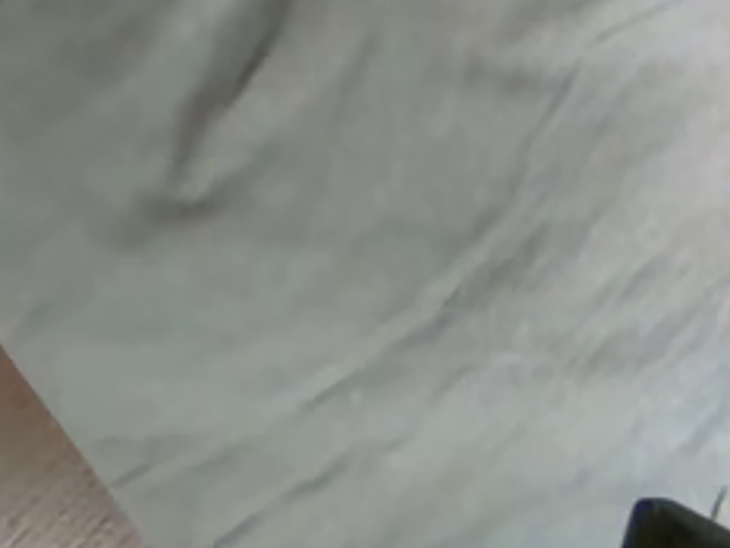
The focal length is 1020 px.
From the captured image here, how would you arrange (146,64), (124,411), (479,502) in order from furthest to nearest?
(479,502), (124,411), (146,64)

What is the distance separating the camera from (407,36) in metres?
0.26

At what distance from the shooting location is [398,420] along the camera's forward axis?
27.7cm

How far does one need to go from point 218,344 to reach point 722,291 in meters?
0.13

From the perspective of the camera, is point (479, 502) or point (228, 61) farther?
point (479, 502)

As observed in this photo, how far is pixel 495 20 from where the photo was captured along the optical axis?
0.865 ft

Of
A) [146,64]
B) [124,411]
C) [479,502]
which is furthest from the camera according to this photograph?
[479,502]

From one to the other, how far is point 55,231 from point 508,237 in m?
0.11

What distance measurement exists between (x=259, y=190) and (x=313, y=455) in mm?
72

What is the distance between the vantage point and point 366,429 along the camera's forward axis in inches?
10.88

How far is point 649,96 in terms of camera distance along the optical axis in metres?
0.28

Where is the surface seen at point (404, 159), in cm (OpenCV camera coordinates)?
(0.9, -2.9, 26.2)

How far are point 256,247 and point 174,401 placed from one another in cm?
4.7

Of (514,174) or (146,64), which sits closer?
(146,64)

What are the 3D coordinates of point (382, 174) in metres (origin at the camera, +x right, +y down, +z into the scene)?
(0.003, -0.025, 0.261)

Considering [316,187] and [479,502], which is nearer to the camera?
[316,187]

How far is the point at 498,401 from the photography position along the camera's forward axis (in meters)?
0.28

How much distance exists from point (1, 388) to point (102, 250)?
0.06 m

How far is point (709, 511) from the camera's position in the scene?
1.011ft

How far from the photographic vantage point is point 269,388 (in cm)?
26.8

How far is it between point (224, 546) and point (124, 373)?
5.7cm

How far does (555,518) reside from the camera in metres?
0.29

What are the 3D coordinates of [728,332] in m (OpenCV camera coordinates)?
(0.091, 0.015, 0.299)
